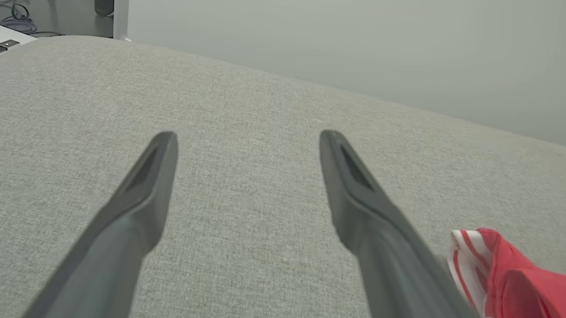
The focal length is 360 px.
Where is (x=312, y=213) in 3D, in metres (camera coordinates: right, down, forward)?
(0.022, 0.041, 0.289)

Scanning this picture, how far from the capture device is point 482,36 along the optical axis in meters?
0.675

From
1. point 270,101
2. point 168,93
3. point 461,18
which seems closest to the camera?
point 168,93

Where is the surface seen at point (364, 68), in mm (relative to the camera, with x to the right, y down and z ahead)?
(160, -181, 725)

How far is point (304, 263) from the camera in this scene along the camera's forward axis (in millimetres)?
255

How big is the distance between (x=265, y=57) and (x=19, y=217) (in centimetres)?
57.7

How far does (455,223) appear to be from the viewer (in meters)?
0.328

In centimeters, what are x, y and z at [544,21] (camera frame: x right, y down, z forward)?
(45.4, -24.2, 65.5)

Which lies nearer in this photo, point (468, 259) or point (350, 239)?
point (350, 239)

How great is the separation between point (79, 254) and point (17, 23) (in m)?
1.479

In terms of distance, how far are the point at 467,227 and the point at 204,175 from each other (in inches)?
8.77

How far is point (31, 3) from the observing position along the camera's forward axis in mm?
1295

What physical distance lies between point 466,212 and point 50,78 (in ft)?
1.383

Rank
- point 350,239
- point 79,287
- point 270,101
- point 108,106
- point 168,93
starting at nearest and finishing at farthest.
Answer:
point 79,287 → point 350,239 → point 108,106 → point 168,93 → point 270,101

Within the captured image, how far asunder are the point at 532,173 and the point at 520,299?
0.853 ft

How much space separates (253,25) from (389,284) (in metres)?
0.676

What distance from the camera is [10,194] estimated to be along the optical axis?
22.6 cm

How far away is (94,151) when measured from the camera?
27.5 centimetres

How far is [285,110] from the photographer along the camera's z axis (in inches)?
15.71

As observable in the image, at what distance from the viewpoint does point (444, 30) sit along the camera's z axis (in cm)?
67.2

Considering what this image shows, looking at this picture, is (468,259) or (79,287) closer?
(79,287)

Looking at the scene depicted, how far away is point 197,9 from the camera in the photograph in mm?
662

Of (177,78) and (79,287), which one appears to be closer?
(79,287)
